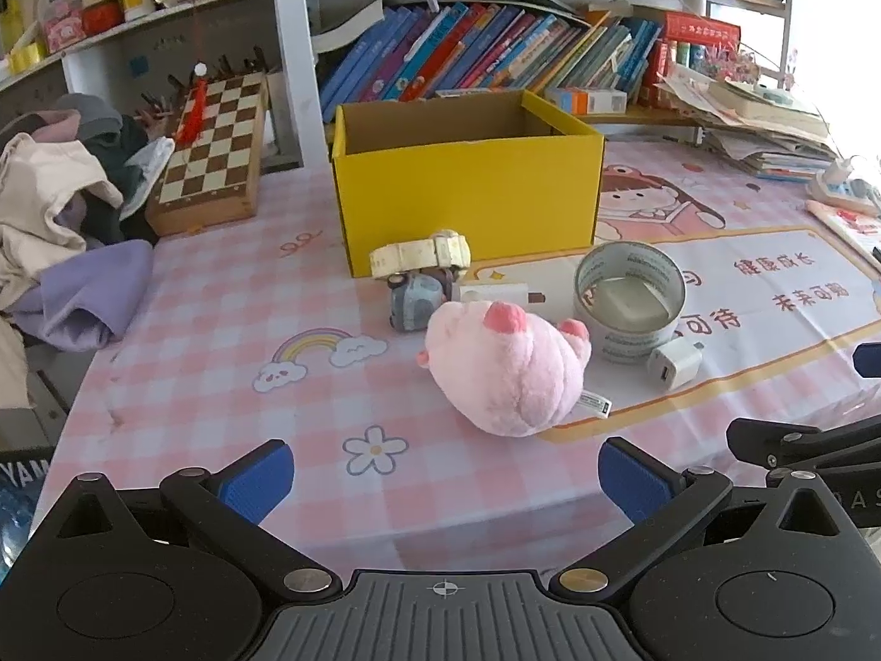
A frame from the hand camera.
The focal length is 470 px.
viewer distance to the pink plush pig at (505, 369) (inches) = 9.2
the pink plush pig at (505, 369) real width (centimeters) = 9.5
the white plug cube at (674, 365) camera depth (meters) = 0.287
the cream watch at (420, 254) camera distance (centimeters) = 34.4
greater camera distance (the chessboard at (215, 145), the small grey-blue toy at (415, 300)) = chessboard
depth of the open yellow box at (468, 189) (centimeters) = 38.6
